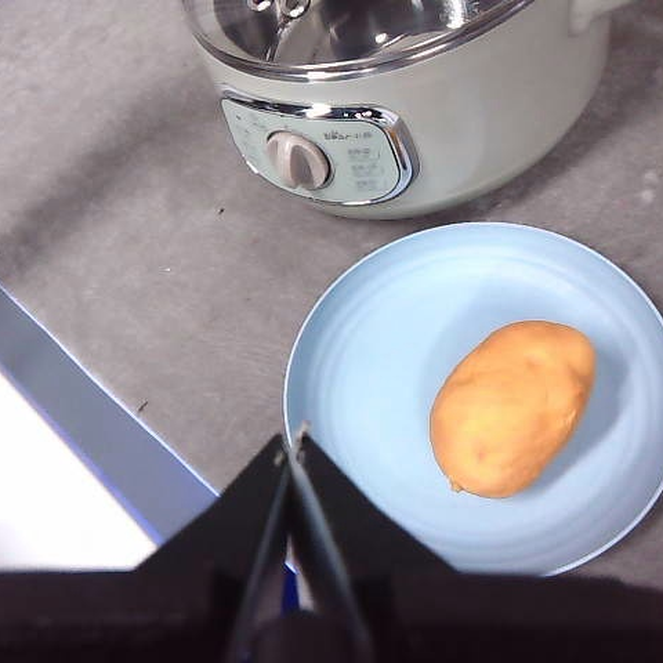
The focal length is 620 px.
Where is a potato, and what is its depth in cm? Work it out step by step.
Pixel: (513, 406)
Endpoints: (449, 480), (574, 327)
Span in pixels = sqrt((574 - 449)^2 + (480 - 327)^2) = 198 px
Actual span: about 9.3 cm
Depth = focal length * actual span / span in pixels = 620 * 9.3 / 198 = 29.1 cm
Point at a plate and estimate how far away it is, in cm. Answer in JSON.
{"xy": [384, 361], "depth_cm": 36.8}
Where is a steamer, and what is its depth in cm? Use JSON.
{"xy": [391, 98], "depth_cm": 30.5}
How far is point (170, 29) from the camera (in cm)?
58.9
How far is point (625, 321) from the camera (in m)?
0.33
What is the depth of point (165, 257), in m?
0.47
